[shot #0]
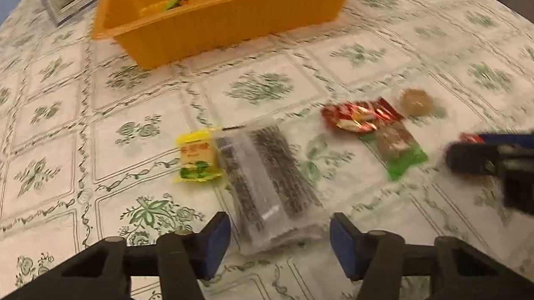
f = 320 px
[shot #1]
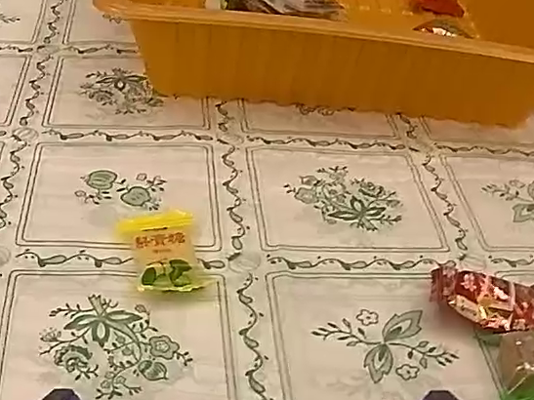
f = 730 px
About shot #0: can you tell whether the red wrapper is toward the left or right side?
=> right
